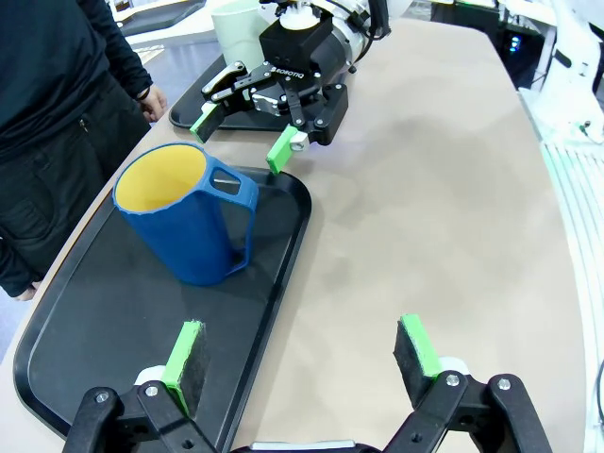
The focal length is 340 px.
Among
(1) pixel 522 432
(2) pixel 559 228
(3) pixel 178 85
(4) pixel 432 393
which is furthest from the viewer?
(3) pixel 178 85

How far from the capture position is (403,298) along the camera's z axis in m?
0.293

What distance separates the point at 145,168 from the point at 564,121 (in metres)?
0.828

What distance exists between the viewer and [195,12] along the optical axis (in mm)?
1006

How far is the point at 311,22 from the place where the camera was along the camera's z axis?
28.9 cm

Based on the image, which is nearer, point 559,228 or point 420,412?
point 420,412

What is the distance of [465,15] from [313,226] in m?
1.656

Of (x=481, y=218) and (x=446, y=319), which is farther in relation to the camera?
(x=481, y=218)

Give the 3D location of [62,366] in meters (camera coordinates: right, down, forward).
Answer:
(-0.240, 0.134, 0.266)

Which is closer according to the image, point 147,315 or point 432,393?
point 432,393

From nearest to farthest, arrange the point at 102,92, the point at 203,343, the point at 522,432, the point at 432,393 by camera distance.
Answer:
the point at 522,432, the point at 432,393, the point at 203,343, the point at 102,92

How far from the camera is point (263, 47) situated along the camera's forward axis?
0.998 feet

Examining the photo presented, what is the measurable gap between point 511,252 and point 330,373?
221mm

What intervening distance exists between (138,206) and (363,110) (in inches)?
13.72

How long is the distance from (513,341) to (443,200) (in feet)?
0.565

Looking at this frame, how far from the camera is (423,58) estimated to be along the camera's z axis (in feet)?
1.916

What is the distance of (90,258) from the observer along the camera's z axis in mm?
348

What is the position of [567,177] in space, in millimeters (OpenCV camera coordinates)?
(550, -114, 547)

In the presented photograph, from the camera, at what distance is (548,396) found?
8.52 inches

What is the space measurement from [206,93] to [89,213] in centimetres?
22.8

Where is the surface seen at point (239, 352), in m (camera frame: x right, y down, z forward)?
(-0.052, 0.100, 0.272)

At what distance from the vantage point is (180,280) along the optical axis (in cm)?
32.0

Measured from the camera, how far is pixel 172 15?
0.971 metres
